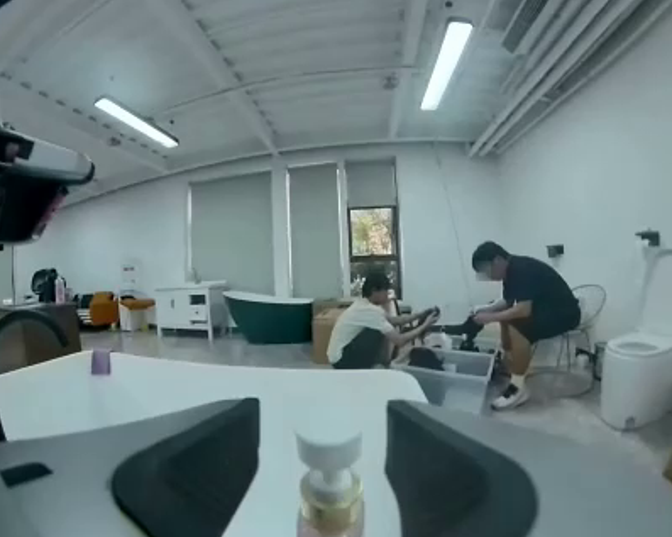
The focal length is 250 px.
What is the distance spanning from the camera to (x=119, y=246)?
3951mm

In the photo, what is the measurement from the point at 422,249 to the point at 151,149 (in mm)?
4366

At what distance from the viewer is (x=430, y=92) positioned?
2144 mm

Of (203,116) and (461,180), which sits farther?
(461,180)

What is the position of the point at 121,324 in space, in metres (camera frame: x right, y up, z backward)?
(-3.649, -0.930, -3.453)

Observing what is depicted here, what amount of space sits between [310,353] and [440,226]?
2.485 m

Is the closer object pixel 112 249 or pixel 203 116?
pixel 203 116

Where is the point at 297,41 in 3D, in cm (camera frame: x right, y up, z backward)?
(-29.8, 198.3, -181.0)

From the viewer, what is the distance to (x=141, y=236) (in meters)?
3.909

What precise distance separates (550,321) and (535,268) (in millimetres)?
351

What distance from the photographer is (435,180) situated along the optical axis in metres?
3.561

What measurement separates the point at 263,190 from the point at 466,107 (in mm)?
3054

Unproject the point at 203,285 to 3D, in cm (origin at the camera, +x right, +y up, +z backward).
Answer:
(-186.9, -23.1, -334.4)

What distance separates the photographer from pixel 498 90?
233.9cm

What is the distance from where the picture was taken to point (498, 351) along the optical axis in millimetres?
1899

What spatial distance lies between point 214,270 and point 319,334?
2.425 m

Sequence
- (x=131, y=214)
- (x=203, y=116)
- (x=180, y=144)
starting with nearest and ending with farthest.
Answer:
(x=203, y=116)
(x=180, y=144)
(x=131, y=214)

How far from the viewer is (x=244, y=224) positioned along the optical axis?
384.6 cm

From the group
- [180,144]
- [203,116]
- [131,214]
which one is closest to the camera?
[203,116]

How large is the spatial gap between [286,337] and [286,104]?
285.8 cm

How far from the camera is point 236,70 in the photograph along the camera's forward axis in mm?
2052

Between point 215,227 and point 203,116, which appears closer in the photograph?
point 203,116

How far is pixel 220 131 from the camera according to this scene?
10.272ft
